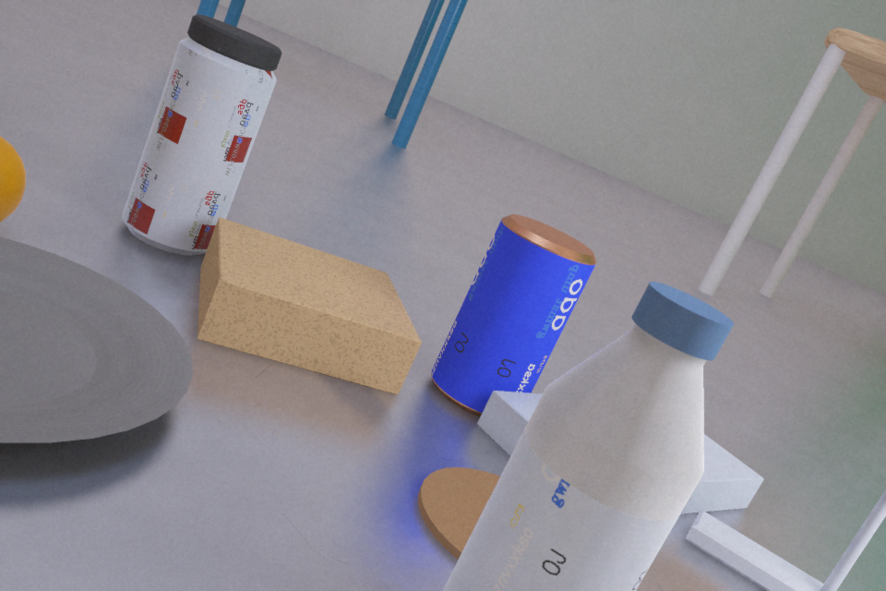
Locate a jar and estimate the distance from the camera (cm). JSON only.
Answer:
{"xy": [200, 136], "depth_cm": 55.9}

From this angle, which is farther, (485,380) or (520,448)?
(485,380)

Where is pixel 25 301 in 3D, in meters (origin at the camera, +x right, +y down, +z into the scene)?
(-0.210, 0.003, 0.433)

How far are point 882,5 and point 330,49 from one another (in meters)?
1.940

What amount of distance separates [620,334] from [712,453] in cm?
33.0

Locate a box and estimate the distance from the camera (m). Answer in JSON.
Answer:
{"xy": [304, 308], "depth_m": 0.491}

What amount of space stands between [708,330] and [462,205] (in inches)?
38.77

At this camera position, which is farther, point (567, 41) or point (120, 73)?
point (567, 41)

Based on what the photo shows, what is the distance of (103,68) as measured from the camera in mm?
1069

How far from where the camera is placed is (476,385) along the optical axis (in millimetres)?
541

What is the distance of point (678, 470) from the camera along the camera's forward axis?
27.2cm

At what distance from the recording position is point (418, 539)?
1.281 feet

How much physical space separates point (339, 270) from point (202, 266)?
0.091 metres

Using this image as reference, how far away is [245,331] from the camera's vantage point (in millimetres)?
488

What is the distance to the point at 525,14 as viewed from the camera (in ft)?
9.570

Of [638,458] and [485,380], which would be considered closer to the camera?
[638,458]

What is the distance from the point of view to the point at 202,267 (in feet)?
1.885

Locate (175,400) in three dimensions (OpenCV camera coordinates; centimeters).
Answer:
(-11.9, 4.7, 38.3)

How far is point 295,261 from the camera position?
0.556 meters
